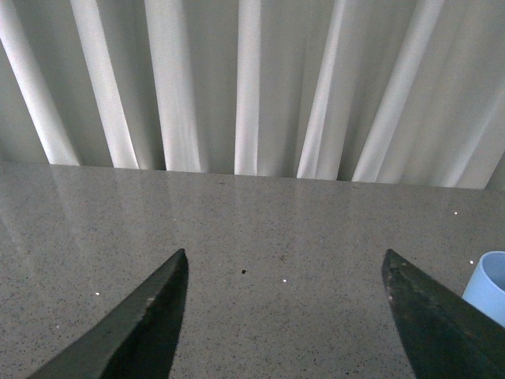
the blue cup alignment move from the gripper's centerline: right: 23.4 centimeters / down: 18.2 centimeters
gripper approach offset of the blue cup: 15.3 centimeters
